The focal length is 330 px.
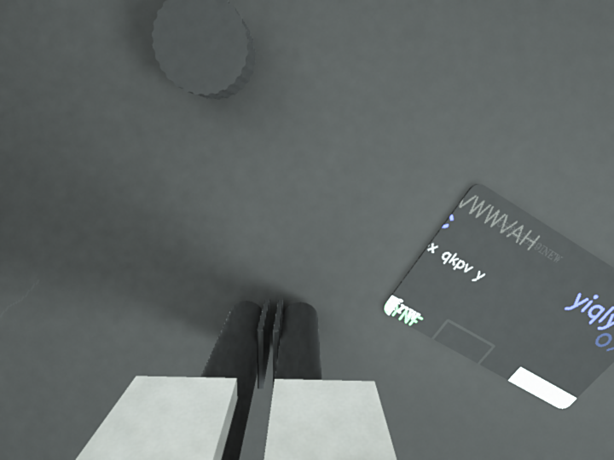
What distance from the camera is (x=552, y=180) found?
106 mm

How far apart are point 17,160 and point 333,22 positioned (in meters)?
0.107

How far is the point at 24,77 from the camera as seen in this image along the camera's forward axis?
3.94 inches

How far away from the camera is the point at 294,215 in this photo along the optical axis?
0.364 feet

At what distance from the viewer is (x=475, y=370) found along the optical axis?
12.7 centimetres

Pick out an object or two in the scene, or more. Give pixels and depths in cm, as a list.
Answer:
- card (512, 298): 11.7 cm

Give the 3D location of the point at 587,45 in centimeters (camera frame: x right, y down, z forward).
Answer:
(8.0, -5.3, 9.5)

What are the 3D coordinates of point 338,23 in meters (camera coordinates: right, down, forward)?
(0.009, -0.059, 0.095)

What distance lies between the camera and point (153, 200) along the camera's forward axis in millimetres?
110

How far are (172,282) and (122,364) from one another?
0.042 metres

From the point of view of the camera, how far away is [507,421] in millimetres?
134

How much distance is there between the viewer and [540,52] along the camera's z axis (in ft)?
0.315

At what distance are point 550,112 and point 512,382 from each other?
0.098 meters

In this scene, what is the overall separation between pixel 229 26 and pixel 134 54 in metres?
0.034

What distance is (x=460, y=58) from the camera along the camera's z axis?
0.097 meters
